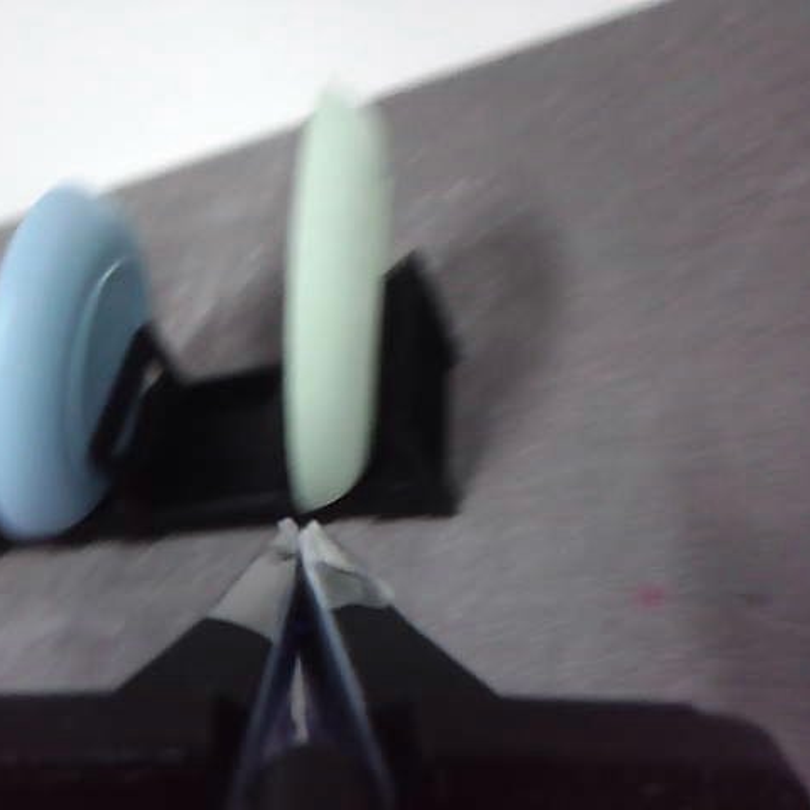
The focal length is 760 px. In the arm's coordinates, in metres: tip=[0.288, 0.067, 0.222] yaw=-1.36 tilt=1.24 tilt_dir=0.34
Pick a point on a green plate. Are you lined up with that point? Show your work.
Green plate: pixel (336, 294)
Spot straight below the gripper: below the picture
Error right in the picture ~ -0.003 m
Error up in the picture ~ 0.151 m
Picture right, in the arm's axes = (cos(yaw), sin(yaw)) = (cos(-1.36), sin(-1.36)) = (0.209, -0.978)
Picture up, in the arm's axes = (-sin(yaw), cos(yaw)) = (0.978, 0.209)
Move = error right * picture right + error up * picture up = -0.003 * (0.209, -0.978) + 0.151 * (0.978, 0.209) = (0.147, 0.034) m
Goal = tip + move = (0.288, 0.067) + (0.147, 0.034) = (0.435, 0.101) m
Length of the move = sqrt(0.147**2 + 0.034**2) = 0.151 m
Lined up (within 0.02 m)? 0.151 >= 0.02, so no
